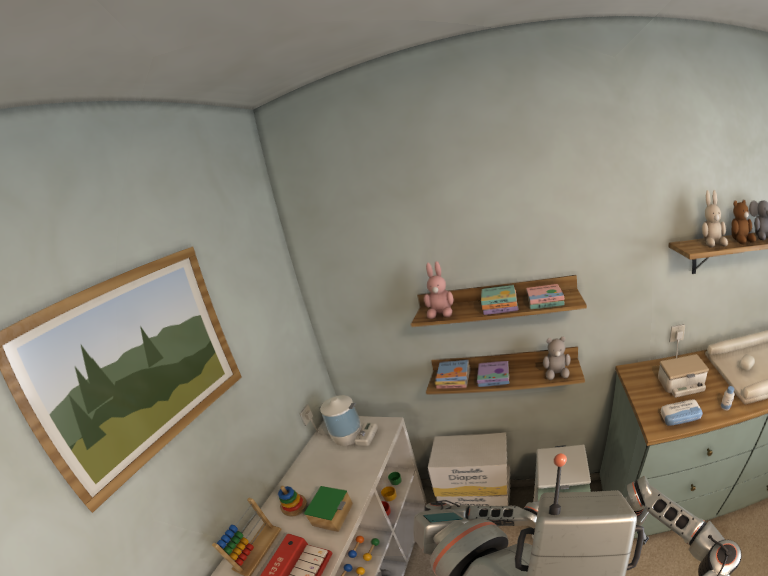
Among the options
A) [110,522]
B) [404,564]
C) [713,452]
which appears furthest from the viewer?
[404,564]

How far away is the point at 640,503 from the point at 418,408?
4.248ft

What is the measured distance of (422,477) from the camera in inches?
78.48

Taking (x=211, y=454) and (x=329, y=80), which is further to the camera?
(x=329, y=80)

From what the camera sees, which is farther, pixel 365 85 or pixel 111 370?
pixel 365 85

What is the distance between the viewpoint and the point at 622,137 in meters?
1.04

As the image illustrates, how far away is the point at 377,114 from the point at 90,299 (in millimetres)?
1272

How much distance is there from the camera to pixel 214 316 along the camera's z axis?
1.18 meters

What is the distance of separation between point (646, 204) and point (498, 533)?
1320 millimetres

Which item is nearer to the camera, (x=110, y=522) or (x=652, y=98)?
(x=110, y=522)

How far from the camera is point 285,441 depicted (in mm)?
1462

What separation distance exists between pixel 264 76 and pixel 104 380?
4.016 feet

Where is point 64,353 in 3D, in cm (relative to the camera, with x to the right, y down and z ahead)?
(-85.6, 17.5, 61.9)

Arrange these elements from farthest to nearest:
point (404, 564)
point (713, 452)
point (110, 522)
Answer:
point (404, 564)
point (713, 452)
point (110, 522)

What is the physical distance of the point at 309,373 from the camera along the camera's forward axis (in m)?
1.74

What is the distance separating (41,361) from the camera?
0.55 m

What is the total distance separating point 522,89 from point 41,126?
5.460 ft

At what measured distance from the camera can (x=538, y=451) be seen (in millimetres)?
1425

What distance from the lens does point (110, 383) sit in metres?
0.74

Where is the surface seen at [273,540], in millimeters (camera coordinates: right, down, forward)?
(-424, 969, 1013)

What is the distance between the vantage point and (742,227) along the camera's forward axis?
0.84 metres

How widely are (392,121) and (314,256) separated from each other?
2.451ft

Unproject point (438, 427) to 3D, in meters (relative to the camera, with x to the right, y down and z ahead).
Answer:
(0.307, 0.786, 1.799)
